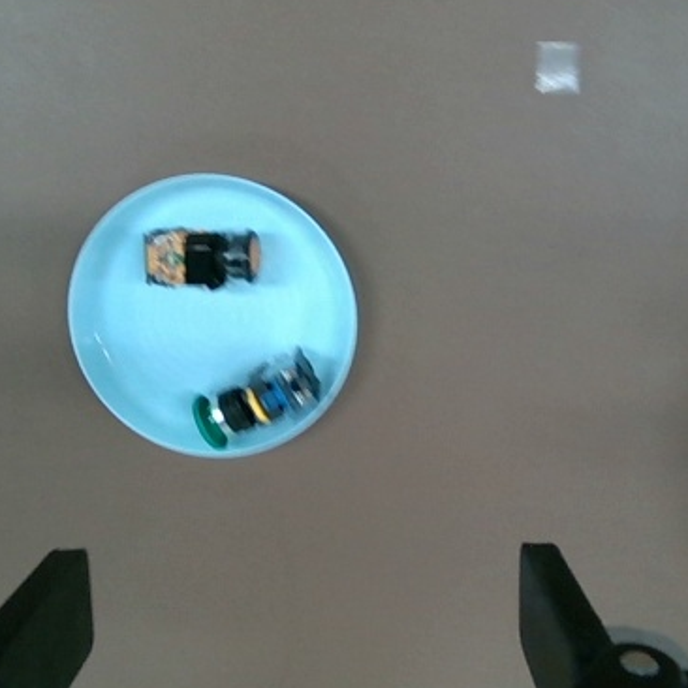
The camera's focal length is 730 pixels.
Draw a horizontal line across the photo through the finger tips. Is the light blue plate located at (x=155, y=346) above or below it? Above
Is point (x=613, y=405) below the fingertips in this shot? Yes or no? No
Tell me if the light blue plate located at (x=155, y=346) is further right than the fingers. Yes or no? No
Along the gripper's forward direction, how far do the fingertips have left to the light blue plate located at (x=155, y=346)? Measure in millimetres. About 324 mm
